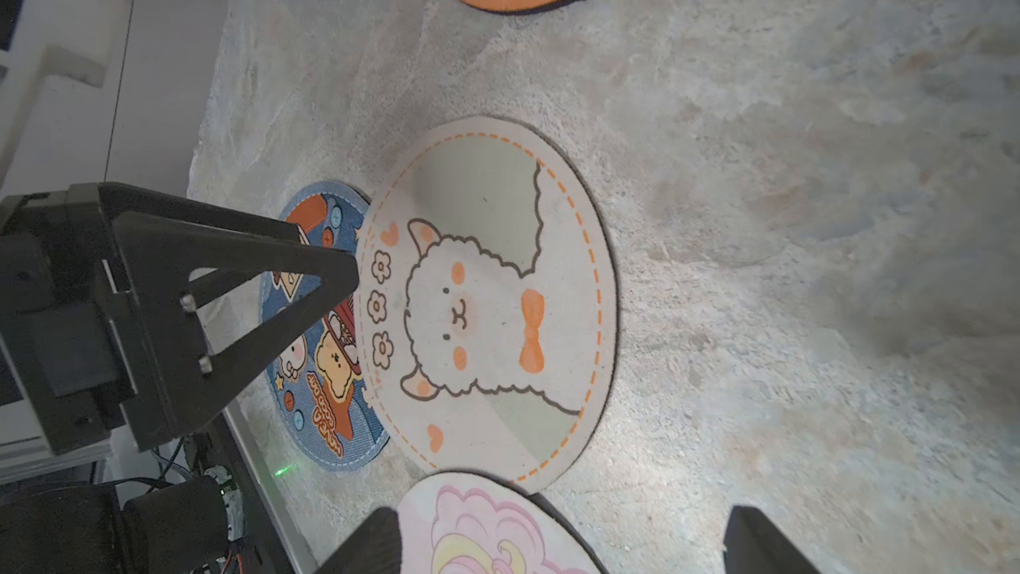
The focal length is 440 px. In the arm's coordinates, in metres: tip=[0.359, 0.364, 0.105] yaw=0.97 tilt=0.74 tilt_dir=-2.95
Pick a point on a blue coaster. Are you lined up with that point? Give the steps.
Blue coaster: at (319, 369)
Where the gripper would land if it went straight down: (694, 416)
Gap right in the picture: about -0.265 m
Gap up in the picture: about -0.012 m, ignoring height (the point only appears above the landing spot because of the viewpoint)
Picture right, in the arm's axes = (cos(yaw), sin(yaw)) = (cos(0.97), sin(0.97)) = (0.565, 0.825)
Picture up, in the arm's axes = (-sin(yaw), cos(yaw)) = (-0.825, 0.565)
Move = gap right * picture right + gap up * picture up = -0.265 * (0.565, 0.825) + (-0.012) * (-0.825, 0.565) = (-0.140, -0.225) m
Target = tip + move = (0.359, 0.364) + (-0.140, -0.225) = (0.219, 0.139) m
Distance to move = sqrt((-0.140)^2 + (-0.225)^2) = 0.265 m
Lined up (within 0.02 m)? 0.265 >= 0.02, so no
